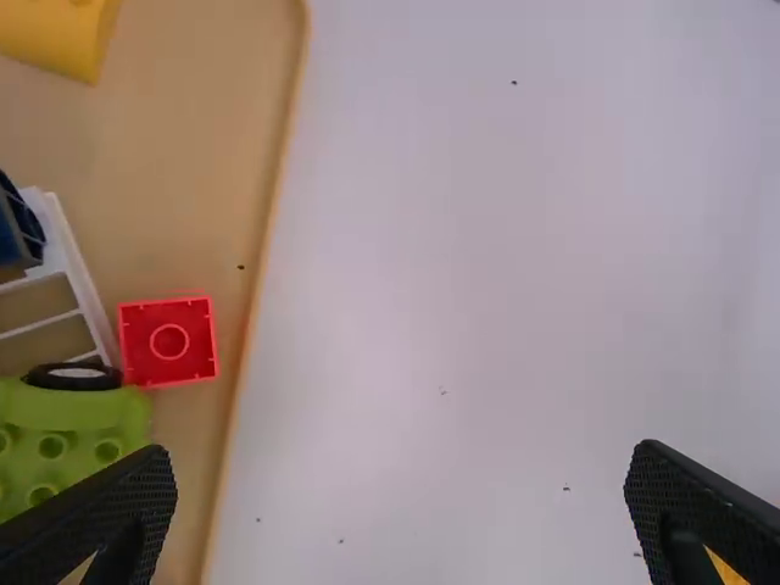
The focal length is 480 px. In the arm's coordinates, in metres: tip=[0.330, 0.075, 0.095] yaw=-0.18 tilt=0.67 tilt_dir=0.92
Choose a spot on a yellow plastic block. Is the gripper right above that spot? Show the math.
Yellow plastic block: at (55, 35)
Going straight down, the gripper lands at: (305, 408)
Error right in the image: about -0.099 m
Error up in the image: about 0.140 m
Image right, in the arm's axes = (cos(yaw), sin(yaw)) = (cos(-0.18), sin(-0.18)) = (0.984, -0.179)
Image up, in the arm's axes = (-sin(yaw), cos(yaw)) = (0.179, 0.984)
Move = error right * image right + error up * image up = -0.099 * (0.984, -0.179) + 0.140 * (0.179, 0.984) = (-0.072, 0.155) m
New position = tip + move = (0.330, 0.075) + (-0.072, 0.155) = (0.258, 0.230) m
Distance to move = sqrt((-0.072)^2 + 0.155^2) = 0.171 m
Lined up (within 0.02 m)? 0.171 >= 0.02, so no
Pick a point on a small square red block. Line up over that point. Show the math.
Small square red block: at (166, 335)
Going straight down, the gripper lands at: (305, 408)
Error right in the image: about -0.056 m
Error up in the image: about 0.030 m
Image right, in the arm's axes = (cos(yaw), sin(yaw)) = (cos(-0.18), sin(-0.18)) = (0.984, -0.179)
Image up, in the arm's axes = (-sin(yaw), cos(yaw)) = (0.179, 0.984)
Move = error right * image right + error up * image up = -0.056 * (0.984, -0.179) + 0.030 * (0.179, 0.984) = (-0.050, 0.040) m
New position = tip + move = (0.330, 0.075) + (-0.050, 0.040) = (0.280, 0.115) m
Distance to move = sqrt((-0.050)^2 + 0.040^2) = 0.064 m
Lined up before the move (within 0.02 m)? 0.064 >= 0.02, so no
